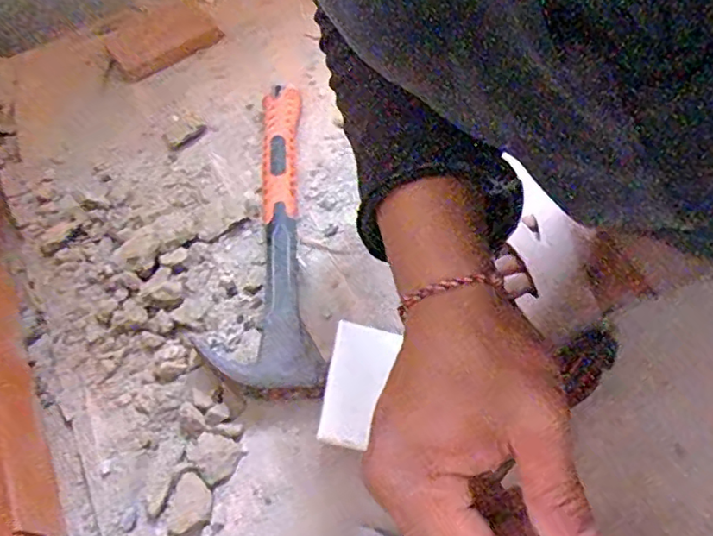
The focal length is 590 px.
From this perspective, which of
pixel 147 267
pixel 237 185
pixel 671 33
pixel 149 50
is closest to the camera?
pixel 671 33

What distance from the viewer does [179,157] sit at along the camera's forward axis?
0.558 m

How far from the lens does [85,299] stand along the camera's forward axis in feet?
1.546

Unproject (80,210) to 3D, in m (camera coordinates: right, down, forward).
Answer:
(-0.242, -0.051, 0.525)

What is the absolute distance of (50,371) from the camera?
18.20 inches

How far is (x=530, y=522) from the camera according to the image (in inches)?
8.34

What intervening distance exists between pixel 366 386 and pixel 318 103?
0.979 ft

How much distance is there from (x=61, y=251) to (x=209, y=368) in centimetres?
17.0

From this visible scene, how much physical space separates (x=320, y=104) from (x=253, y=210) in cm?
13.4

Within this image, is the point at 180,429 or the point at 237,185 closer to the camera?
the point at 180,429

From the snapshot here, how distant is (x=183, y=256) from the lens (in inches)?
19.44

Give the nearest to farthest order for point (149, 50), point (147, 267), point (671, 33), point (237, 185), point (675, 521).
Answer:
point (671, 33) < point (675, 521) < point (147, 267) < point (237, 185) < point (149, 50)

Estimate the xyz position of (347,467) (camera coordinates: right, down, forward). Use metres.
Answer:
(-0.006, 0.136, 0.407)

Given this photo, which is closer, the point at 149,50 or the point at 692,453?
the point at 692,453

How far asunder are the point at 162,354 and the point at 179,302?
4.3 cm

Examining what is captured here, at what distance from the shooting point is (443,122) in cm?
30.2

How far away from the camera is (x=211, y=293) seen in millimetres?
479

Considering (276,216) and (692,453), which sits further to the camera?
(276,216)

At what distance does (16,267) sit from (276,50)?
41.6 centimetres

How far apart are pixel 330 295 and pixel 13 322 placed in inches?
10.38

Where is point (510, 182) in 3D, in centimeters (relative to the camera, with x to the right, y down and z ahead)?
(7.3, -4.1, 28.0)

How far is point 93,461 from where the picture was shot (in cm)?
42.1

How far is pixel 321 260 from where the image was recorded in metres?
0.492
